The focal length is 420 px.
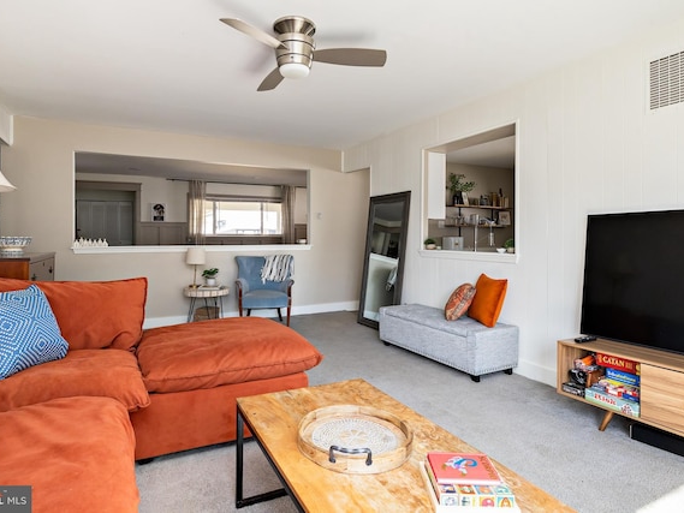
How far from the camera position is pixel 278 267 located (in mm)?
5502

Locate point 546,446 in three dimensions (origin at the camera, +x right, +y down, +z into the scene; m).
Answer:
(1.12, 1.04, 2.31)

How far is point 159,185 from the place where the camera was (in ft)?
29.3

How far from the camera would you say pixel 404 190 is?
4963mm

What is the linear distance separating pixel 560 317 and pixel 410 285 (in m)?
1.85

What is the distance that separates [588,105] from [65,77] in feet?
13.4

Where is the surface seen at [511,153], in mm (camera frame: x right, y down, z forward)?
(2476, -1515, 6139)

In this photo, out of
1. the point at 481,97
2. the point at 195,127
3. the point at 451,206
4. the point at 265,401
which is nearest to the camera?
the point at 265,401

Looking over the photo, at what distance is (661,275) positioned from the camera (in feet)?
7.96

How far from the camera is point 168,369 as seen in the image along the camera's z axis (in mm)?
2059

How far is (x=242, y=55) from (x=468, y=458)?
291 cm

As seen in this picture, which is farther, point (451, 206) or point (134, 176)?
point (134, 176)

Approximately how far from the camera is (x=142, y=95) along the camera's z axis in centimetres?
377

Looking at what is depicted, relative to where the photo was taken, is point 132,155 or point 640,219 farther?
point 132,155

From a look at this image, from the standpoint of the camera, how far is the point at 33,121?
4.53 metres

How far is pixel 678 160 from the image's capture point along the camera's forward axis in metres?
2.55

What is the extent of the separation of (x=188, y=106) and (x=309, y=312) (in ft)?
10.8

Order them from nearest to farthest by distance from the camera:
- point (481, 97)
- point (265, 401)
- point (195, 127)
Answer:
point (265, 401)
point (481, 97)
point (195, 127)

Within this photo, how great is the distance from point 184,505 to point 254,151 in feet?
15.4

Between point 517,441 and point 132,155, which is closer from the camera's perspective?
point 517,441

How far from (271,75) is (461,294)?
7.93ft

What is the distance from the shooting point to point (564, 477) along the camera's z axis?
200 centimetres

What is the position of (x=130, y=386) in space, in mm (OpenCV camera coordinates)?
(-953, 583, 1846)
